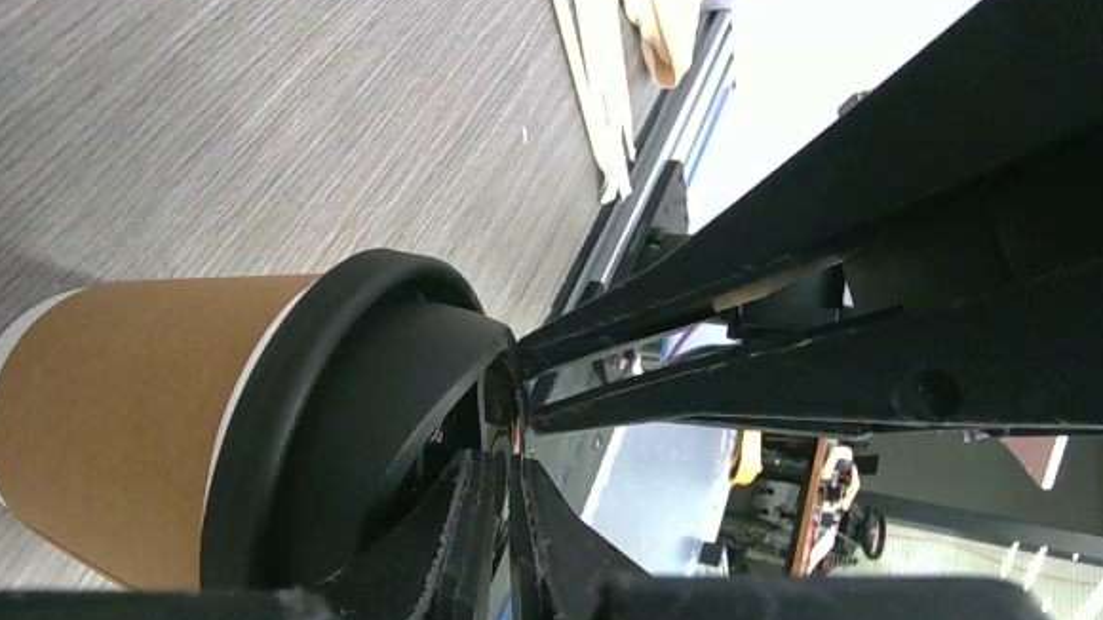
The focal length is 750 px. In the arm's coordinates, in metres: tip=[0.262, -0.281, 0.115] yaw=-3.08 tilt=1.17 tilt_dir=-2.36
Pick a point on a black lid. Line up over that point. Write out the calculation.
Black lid: at (328, 428)
Going straight down, the gripper lands at: (148, 397)
Gap right in the picture ≈ -0.041 m, after correcting for the viewing angle (in raw pixels, the point is right of the landing spot)
Gap up in the picture ≈ 0.018 m, after correcting for the viewing angle (in raw pixels, the point is below the landing spot)
Picture right, in the arm's axes = (cos(yaw), sin(yaw)) = (cos(-3.08), sin(-3.08)) = (-0.998, -0.062)
Picture up, in the arm's axes = (-sin(yaw), cos(yaw)) = (0.062, -0.998)
Move = gap right × picture right + gap up × picture up = -0.041 × (-0.998, -0.062) + 0.018 × (0.062, -0.998) = (0.042, -0.015) m
Target = tip + move = (0.262, -0.281) + (0.042, -0.015) = (0.304, -0.296) m
Length of the move = √(0.042² + (-0.015)²) = 0.045 m
Already lined up (within 0.02 m)? 0.045 ≥ 0.02, so no
